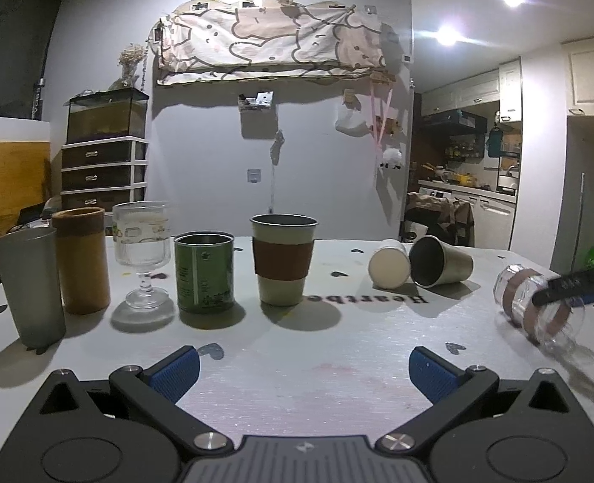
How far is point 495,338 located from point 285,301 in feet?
0.885

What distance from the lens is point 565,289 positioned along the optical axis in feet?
0.772

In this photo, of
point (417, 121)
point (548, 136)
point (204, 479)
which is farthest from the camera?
point (417, 121)

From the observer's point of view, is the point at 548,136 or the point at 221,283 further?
the point at 548,136

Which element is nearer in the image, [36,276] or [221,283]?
[36,276]

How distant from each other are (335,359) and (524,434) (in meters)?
0.248

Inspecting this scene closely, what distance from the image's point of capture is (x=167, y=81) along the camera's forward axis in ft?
3.727

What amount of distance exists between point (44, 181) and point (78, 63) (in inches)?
23.32

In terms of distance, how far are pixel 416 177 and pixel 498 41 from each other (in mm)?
2083

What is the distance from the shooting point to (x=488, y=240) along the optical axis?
7.061 feet

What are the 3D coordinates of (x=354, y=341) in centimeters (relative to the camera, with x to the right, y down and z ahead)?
(6.0, 10.3, 31.5)

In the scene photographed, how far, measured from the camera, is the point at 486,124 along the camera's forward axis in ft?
8.885

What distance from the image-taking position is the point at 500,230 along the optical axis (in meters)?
2.019

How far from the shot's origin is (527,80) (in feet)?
5.132

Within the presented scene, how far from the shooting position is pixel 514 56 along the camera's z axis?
1616 mm

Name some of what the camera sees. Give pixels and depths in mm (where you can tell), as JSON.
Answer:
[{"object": "white table", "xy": [305, 347], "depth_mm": 298}, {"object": "grey tumbler", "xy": [28, 283]}, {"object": "green can", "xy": [205, 277], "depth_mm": 348}, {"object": "steel cup", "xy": [441, 262], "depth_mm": 482}, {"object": "white paper cup", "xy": [389, 264], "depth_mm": 457}, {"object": "sleeved cup", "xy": [283, 258], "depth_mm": 371}]

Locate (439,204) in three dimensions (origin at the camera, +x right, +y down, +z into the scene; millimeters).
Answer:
(706, -200, 1475)

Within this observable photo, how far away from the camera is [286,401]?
22.0 centimetres
